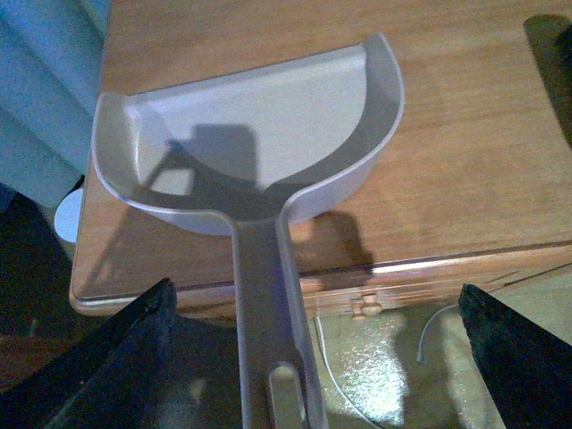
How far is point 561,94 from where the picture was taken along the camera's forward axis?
0.277m

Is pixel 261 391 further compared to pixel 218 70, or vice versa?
pixel 218 70

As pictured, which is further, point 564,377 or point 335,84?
point 335,84

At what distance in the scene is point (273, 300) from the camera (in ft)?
0.558

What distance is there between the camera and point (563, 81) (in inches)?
11.07

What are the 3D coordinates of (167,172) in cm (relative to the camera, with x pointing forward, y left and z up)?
(28.6, 9.5, 3.7)

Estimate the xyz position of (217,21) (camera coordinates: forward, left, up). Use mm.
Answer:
(344, 66, 192)

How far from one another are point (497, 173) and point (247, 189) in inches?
7.30

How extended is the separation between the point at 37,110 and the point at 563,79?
0.667 metres

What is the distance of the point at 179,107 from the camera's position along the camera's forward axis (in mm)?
310

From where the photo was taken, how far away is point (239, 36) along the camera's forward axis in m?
0.334

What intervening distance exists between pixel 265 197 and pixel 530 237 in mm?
186

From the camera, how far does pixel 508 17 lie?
31.1 centimetres

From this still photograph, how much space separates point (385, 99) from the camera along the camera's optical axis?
0.261 metres

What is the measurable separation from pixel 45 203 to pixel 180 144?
70.6cm

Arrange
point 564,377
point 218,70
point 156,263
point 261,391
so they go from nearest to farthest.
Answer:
1. point 564,377
2. point 261,391
3. point 156,263
4. point 218,70

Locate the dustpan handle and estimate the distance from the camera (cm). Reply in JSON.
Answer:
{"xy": [269, 340], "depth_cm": 16.0}

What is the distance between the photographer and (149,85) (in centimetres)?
32.1
